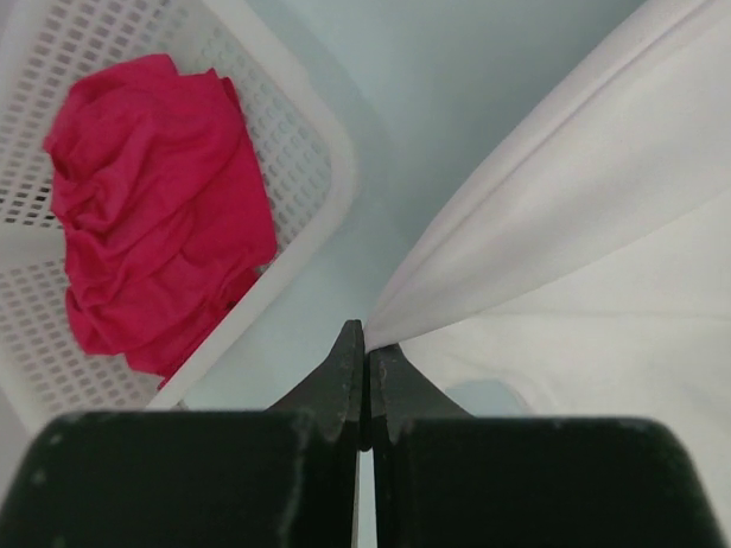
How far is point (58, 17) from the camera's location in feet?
1.043

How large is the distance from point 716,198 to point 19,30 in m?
0.445

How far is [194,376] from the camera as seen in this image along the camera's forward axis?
28.6 centimetres

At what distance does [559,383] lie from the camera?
0.288 meters

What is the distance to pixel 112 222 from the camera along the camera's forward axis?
369 millimetres

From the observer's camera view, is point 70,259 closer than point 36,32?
No

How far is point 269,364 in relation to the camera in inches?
15.24

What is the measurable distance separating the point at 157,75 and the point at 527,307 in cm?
31.4

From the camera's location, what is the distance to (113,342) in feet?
1.323

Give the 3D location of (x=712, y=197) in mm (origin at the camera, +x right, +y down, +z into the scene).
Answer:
(183, -40, 239)

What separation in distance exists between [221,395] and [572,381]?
29.2cm

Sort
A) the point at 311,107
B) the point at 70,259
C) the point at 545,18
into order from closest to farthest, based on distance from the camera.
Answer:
the point at 311,107 → the point at 545,18 → the point at 70,259

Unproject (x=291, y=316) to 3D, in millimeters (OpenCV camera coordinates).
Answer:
(-59, 34, 371)

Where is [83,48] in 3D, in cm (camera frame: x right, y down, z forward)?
(-20.6, -16.5, 34.0)

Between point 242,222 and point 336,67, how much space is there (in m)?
0.134

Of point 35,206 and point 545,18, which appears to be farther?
point 35,206

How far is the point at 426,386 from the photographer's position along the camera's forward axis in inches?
3.57

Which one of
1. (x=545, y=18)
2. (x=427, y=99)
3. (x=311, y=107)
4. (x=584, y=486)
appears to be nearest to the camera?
(x=584, y=486)

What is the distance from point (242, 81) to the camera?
1.154ft

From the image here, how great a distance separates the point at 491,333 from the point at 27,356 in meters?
0.379

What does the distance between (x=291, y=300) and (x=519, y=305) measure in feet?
0.574

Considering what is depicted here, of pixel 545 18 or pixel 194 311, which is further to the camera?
pixel 194 311

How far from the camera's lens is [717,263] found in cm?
24.5
